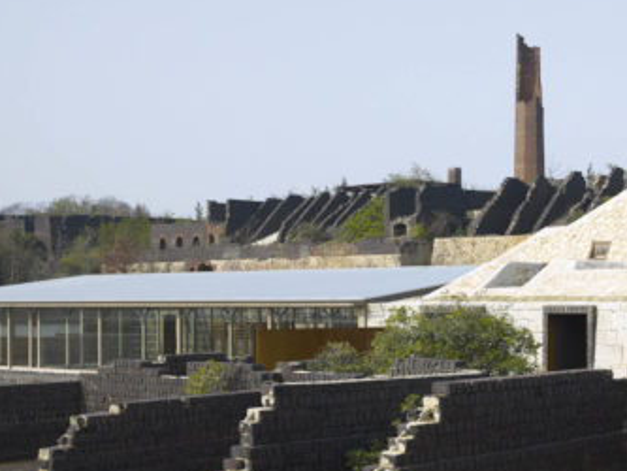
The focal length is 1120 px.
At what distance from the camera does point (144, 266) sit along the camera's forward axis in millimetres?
57288

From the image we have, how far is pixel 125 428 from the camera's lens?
1667 cm

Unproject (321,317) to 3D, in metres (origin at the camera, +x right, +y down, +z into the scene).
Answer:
(0.23, 2.16, 29.65)

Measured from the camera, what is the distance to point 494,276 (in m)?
28.5

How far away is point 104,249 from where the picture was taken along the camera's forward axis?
235 ft

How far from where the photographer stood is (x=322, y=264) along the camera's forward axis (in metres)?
43.4

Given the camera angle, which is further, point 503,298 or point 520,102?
point 520,102

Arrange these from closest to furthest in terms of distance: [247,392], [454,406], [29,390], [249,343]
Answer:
[454,406], [247,392], [29,390], [249,343]

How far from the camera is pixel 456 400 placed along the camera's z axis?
41.0 feet

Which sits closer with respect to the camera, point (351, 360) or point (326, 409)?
point (326, 409)

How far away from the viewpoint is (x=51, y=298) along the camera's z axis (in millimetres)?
34948

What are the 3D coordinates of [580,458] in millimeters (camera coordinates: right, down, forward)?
(3404, 2841, 14031)

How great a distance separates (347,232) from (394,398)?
43080 millimetres

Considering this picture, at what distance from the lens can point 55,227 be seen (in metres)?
77.8

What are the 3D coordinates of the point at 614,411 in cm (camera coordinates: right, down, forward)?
(402, 235, 1466)

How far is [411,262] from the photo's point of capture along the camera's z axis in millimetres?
41288

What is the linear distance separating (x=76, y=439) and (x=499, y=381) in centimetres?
642

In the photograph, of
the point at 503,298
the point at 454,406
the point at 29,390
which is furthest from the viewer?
the point at 503,298

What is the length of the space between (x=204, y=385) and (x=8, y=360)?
59.6 ft

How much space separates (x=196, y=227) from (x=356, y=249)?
25573mm

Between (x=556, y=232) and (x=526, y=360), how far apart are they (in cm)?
1281

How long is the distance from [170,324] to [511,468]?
811 inches

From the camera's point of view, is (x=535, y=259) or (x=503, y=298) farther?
(x=535, y=259)
